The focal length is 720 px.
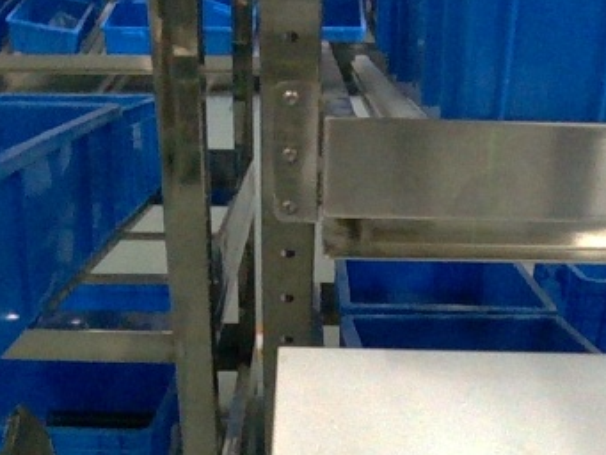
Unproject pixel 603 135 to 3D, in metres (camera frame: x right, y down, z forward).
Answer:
(0.198, -0.060, 0.481)

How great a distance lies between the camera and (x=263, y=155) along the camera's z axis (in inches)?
24.96

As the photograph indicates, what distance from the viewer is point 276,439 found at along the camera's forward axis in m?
0.464

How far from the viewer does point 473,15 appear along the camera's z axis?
47.6 cm

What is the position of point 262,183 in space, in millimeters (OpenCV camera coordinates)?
(-37, -38, 650)

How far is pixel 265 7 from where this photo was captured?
586mm

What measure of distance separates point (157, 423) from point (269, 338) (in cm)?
29.7

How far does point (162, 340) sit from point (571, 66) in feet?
1.445

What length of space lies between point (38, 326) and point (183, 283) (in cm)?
15.7

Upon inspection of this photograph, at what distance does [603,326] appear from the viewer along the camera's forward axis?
1.294 metres

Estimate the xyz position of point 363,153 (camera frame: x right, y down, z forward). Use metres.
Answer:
(0.041, -0.049, 0.490)

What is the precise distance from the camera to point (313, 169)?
0.633 metres

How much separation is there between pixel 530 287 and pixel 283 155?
0.748 meters

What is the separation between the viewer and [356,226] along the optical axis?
54.9 cm

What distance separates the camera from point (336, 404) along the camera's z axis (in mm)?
500

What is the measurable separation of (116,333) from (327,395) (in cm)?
27.6

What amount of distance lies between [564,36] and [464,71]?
6.6cm

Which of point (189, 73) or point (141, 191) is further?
point (141, 191)

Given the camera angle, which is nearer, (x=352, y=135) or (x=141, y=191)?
(x=352, y=135)

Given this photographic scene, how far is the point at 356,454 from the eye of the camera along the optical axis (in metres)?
0.455
